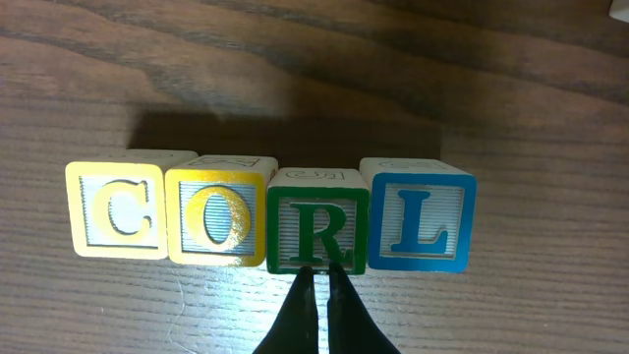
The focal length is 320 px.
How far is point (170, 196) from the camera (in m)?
0.09
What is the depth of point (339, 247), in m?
0.09
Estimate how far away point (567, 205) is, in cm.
12.1
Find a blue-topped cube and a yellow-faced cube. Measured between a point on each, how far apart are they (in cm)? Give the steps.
Blue-topped cube: at (423, 190), depth: about 9.1 cm
Yellow-faced cube: at (214, 185), depth: about 9.2 cm
Offset across the image: about 6.0 cm
Depth offset = 9.2 - 9.1 = 0.1 cm
Total distance = sqrt(offset across the image^2 + depth offset^2) = sqrt(6.0^2 + 0.1^2) = 6.0 cm
